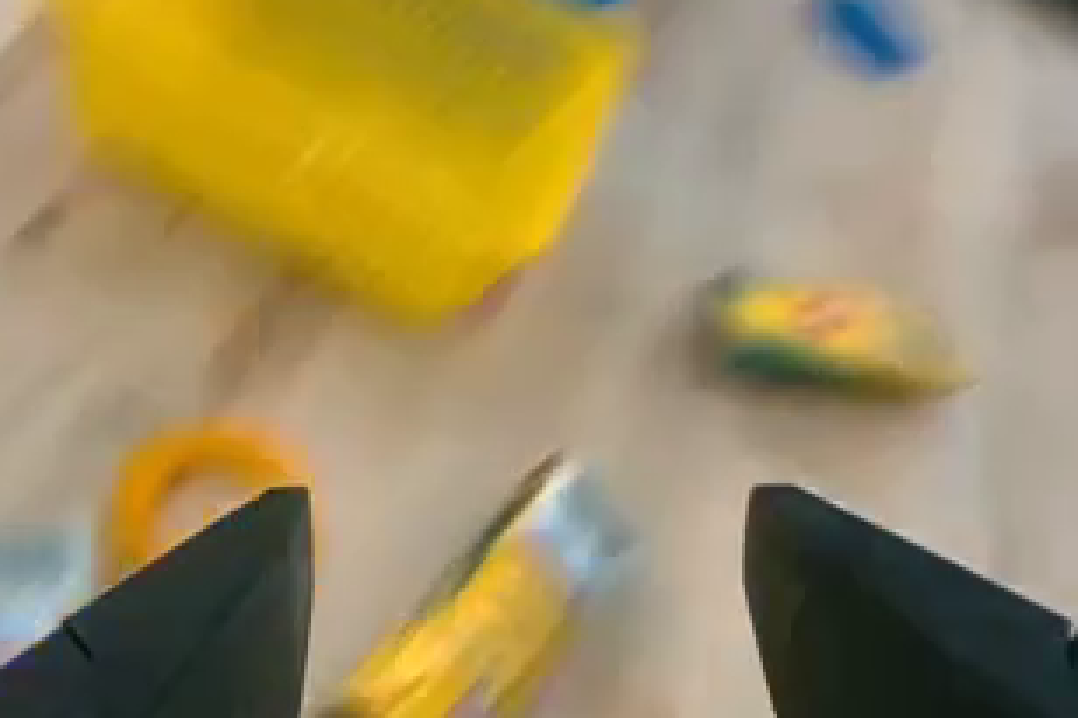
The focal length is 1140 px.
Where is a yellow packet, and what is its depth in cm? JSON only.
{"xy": [481, 635], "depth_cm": 26.5}
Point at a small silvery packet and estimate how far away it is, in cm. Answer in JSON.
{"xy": [8, 607], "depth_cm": 23.1}
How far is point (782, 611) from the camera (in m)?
0.098
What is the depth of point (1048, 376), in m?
0.439
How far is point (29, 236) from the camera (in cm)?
31.1
